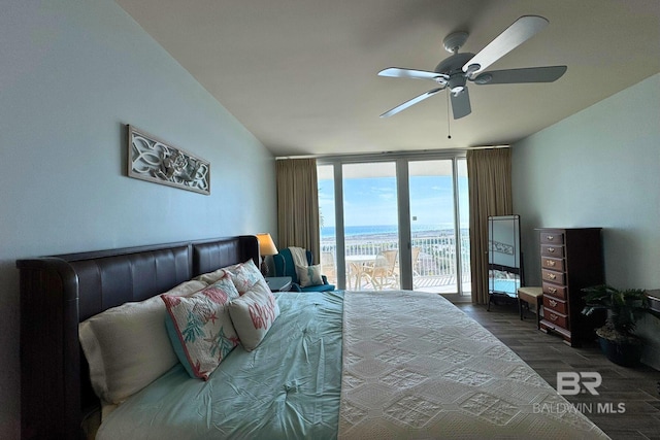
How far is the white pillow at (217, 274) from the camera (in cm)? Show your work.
Endpoints: (195, 279), (244, 269)
Actual size ≈ 34.2 cm
Size in the image = √((244 − 195)² + (279 − 269)²) = 50 px
Focal length ≈ 280 px
Depth = focal length × actual size ÷ size in the image = 280 × 34.2 ÷ 50 = 191.5 cm
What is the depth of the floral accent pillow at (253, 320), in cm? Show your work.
Endpoints: (235, 331), (277, 301)
Actual size ≈ 28.8 cm
Size in the image = √((277 − 235)² + (331 − 301)²) = 52 px
Depth = focal length × actual size ÷ size in the image = 280 × 28.8 ÷ 52 = 155.1 cm
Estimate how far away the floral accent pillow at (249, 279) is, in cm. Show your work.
Endpoints: (234, 284), (259, 270)
Actual size ≈ 22.1 cm
Size in the image = √((259 − 234)² + (284 − 270)²) = 29 px
Depth = focal length × actual size ÷ size in the image = 280 × 22.1 ÷ 29 = 213.4 cm
